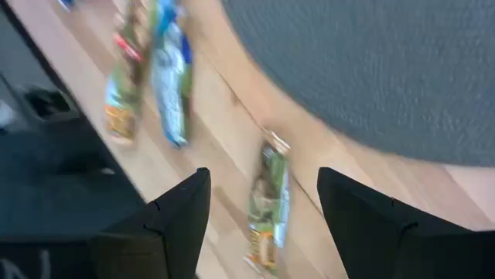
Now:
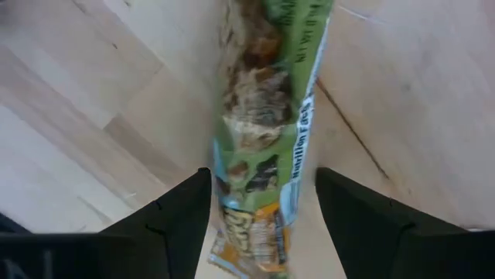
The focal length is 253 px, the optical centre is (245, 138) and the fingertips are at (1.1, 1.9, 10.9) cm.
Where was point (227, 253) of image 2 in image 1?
[253, 258]
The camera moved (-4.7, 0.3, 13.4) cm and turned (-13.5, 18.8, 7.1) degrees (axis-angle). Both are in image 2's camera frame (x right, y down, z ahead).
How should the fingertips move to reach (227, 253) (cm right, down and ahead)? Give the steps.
Match in image 1: (253, 258)
Lens distortion: small
Corrected for the turn = (253, 258) rotated by (13.5, -18.8, -7.1) degrees = (181, 197)
Disparity in y = 197 - 253 = -56 px
Pixels from centre = 197 - 138 = 59 px
Depth = (focal length * move down - pixels from centre * move ahead) / disparity = (253 * 0.3 - 59 * 13.4) / (-56) = (75.9 - 790.6) / (-56) = -714.7 / (-56) = 12.8 cm
Right of the camera = (x - centre x) * depth / focal length = (227 - 245) * 12.8 / 253 = -0.9 cm
Down from the camera = (y - centre y) * depth / focal length = (253 - 138) * 12.8 / 253 = 5.8 cm
Offset = (right, down, depth) - fingertips = (-0.9, 5.8, 12.8) - (1.1, 1.9, 10.9) = (-2.0, 3.9, 1.9) cm
Would closing now pinch that exact spot? no
